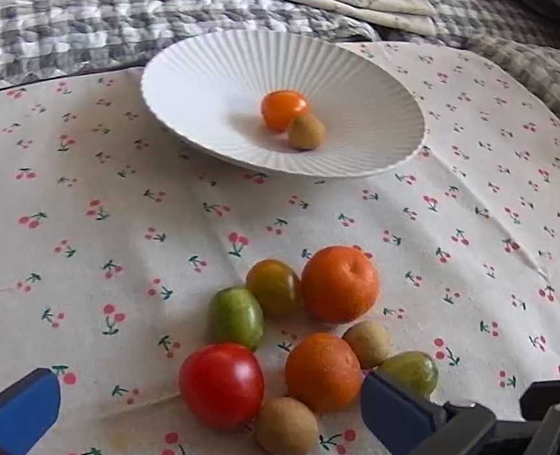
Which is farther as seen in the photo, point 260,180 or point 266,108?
point 266,108

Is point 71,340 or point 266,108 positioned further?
point 266,108

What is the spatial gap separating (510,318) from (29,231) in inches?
11.89

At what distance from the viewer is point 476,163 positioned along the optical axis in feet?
1.316

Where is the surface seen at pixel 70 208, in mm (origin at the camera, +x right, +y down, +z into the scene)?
(-130, -13, 284)

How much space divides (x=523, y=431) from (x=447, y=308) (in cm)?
19.8

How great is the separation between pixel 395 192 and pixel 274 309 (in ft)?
0.491

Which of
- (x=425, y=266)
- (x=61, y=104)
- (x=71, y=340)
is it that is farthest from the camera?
(x=61, y=104)

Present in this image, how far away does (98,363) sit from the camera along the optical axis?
21.7cm

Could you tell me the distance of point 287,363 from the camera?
0.214 meters

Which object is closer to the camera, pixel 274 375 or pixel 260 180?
pixel 274 375

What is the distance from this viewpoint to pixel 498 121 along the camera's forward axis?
1.480 feet

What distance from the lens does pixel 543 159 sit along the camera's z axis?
1.381 ft

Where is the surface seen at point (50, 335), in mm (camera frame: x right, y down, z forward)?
(-115, 54, 222)

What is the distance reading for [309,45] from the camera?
1.390 feet

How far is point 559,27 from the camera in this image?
711mm

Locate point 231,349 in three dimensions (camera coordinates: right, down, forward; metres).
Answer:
(-0.020, 0.052, 0.204)

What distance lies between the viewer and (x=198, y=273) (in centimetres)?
26.6

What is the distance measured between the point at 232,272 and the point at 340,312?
66 millimetres

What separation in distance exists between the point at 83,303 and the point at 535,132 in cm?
44.1

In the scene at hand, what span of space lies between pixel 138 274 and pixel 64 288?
4.2 cm

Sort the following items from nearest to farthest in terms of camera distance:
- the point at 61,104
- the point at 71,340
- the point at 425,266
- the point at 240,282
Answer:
the point at 71,340, the point at 240,282, the point at 425,266, the point at 61,104

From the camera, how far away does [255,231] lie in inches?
11.66
